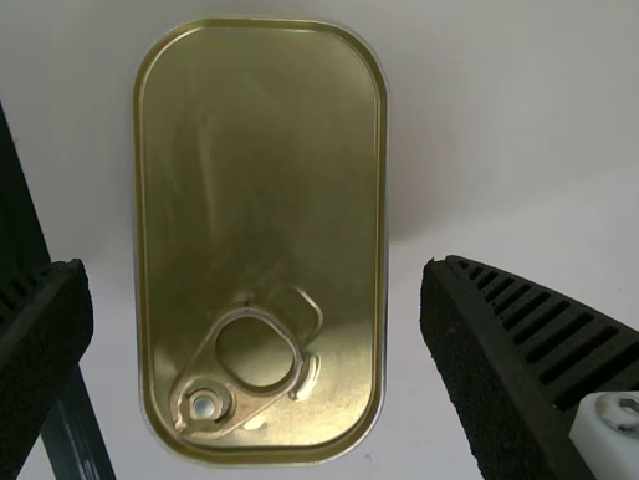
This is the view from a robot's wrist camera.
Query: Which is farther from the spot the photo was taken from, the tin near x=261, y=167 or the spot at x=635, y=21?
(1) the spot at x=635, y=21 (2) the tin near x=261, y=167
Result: 1
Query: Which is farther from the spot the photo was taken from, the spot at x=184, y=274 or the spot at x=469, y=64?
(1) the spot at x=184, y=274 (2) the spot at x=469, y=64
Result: 2
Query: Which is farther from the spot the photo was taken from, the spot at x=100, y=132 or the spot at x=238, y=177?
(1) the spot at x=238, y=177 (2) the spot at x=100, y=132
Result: 2
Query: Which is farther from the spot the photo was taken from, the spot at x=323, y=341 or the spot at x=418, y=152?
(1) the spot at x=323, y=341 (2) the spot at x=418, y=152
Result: 2
